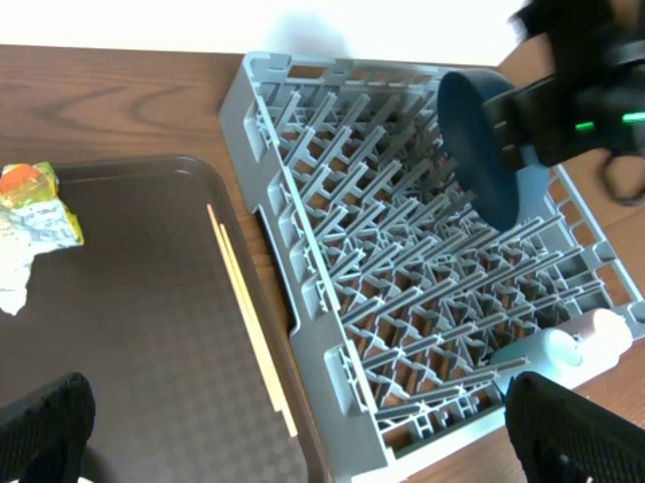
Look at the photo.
what depth is point [421, 271] at
Report lengths in cm. Number only.
59.1
Point [257, 161] vs point [110, 407]: is the first one nearer the camera? Answer yes or no.
no
Measure point [520, 352] to point [421, 271], straight line. Report lengths in cm. Number only.
15.2
Tell me the distance from the viewpoint to point [520, 352]. Report lengths in cm. Number only.
52.6
Depth to point [350, 440], please. Report lengths in cm. Number only.
40.3
